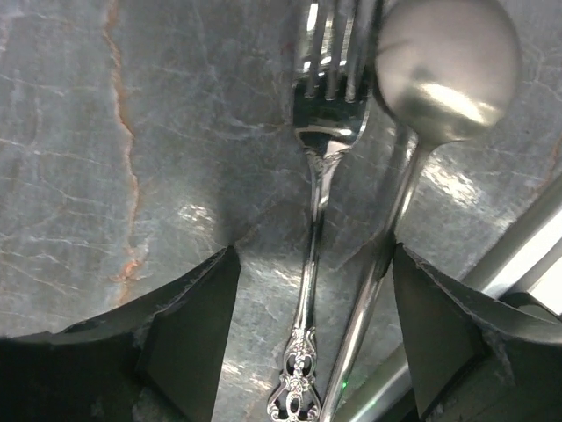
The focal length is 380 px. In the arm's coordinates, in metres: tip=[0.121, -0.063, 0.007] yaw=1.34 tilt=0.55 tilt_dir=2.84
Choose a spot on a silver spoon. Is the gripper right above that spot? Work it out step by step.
Silver spoon: pixel (448, 61)
Spot straight below the gripper: (314, 251)
Offset right in the image ≈ 0.041 m
Offset up in the image ≈ 0.070 m
Image right, in the arm's axes = (cos(yaw), sin(yaw)) = (cos(1.34), sin(1.34)) = (0.229, 0.973)
Image up, in the arm's axes = (-sin(yaw), cos(yaw)) = (-0.973, 0.229)
Move = offset right × image right + offset up × image up = 0.041 × (0.229, 0.973) + 0.070 × (-0.973, 0.229) = (-0.059, 0.056) m
New position = tip + move = (0.121, -0.063) + (-0.059, 0.056) = (0.062, -0.007) m
Length of the move = √((-0.059)² + 0.056²) = 0.081 m
Lined up (within 0.02 m)? 0.081 ≥ 0.02, so no
